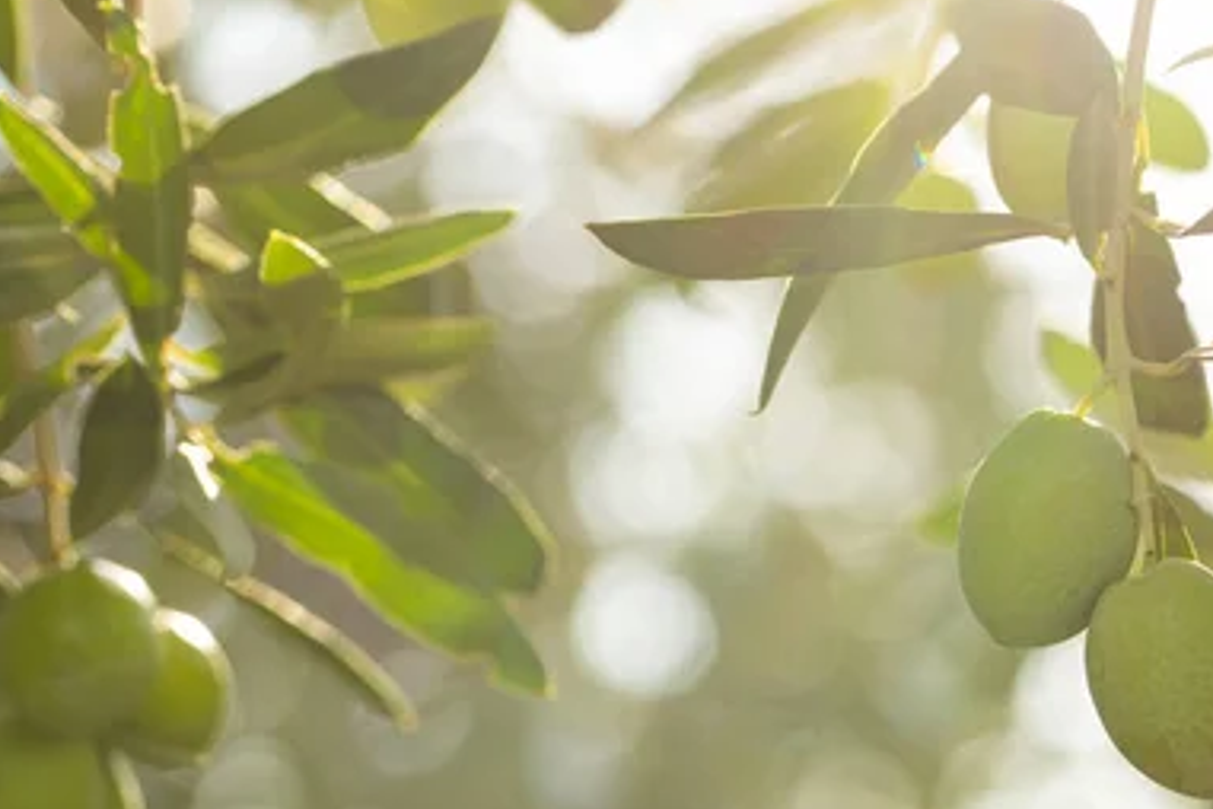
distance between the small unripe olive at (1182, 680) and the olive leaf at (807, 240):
5.6 centimetres
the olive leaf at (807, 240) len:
4.5 centimetres
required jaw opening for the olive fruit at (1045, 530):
1.7 centimetres
